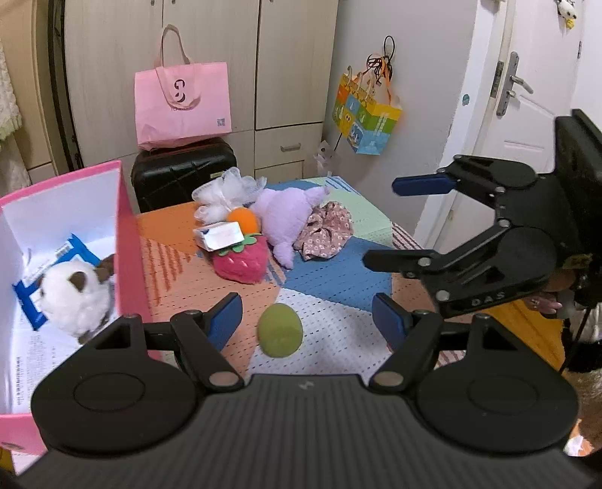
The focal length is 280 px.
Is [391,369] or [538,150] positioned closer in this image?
[391,369]

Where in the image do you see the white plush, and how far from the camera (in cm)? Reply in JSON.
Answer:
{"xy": [75, 296], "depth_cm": 18.7}

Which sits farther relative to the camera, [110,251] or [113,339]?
[110,251]

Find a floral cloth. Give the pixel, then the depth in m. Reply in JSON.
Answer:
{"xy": [327, 229], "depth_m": 0.353}

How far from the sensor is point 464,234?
103.9 centimetres

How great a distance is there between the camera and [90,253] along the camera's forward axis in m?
0.280

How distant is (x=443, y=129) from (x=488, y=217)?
1.932 feet

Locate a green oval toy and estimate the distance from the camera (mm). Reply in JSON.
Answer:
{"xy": [280, 330], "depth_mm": 241}

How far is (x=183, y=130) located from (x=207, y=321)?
856 mm

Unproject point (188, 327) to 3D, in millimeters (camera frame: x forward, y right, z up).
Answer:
(88, -40, -33)

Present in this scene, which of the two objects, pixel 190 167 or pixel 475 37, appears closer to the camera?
pixel 475 37

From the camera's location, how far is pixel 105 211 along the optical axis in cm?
30.4

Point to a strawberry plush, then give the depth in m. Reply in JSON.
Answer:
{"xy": [240, 261], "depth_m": 0.295}

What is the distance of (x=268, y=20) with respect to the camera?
828 mm

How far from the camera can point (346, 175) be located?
1228mm

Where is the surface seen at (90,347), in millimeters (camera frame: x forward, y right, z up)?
(60, -63, -34)

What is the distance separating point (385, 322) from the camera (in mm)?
123

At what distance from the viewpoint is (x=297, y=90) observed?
1.087m

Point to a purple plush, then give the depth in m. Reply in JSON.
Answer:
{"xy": [287, 214], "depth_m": 0.333}

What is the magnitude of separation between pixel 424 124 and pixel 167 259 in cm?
79.1

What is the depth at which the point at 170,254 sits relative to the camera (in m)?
0.329

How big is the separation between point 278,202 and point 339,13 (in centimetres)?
113.8

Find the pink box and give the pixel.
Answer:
[124, 240]
